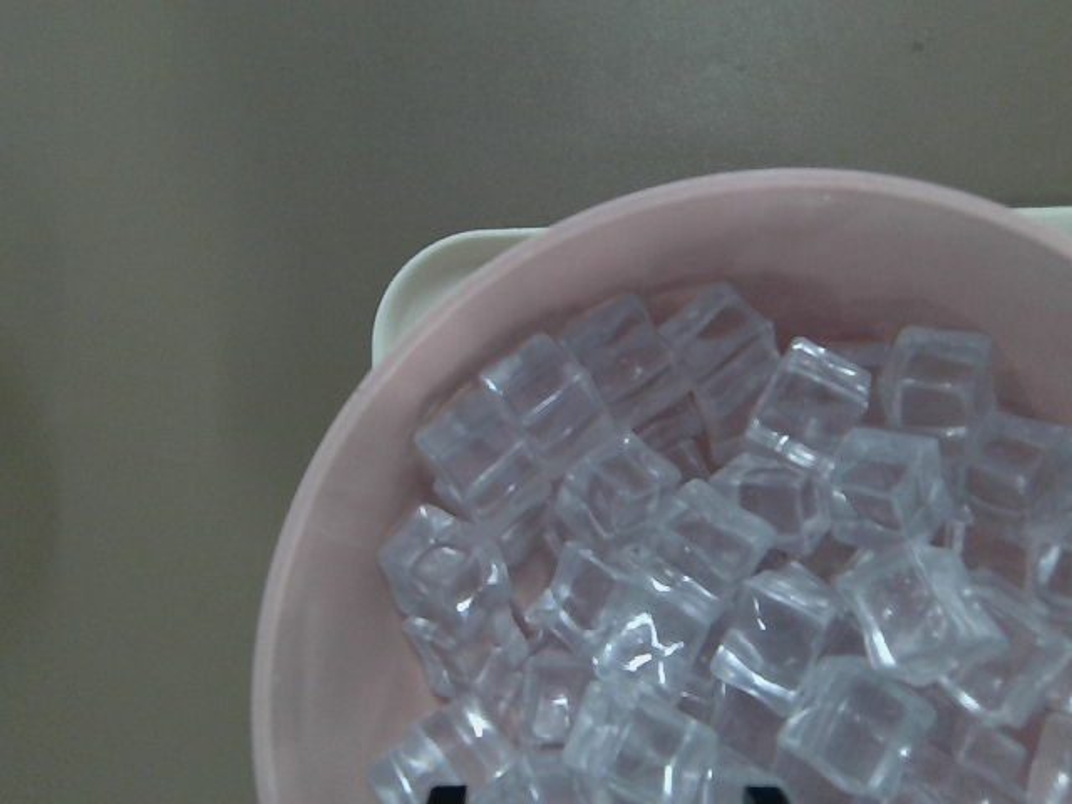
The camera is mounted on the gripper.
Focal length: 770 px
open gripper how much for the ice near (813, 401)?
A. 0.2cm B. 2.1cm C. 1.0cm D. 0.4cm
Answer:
B
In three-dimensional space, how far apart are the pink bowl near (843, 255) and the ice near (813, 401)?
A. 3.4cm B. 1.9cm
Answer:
A
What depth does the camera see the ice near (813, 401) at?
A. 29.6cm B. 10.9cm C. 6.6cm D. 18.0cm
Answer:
D
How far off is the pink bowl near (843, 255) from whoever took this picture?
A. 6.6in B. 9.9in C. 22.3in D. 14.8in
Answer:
A
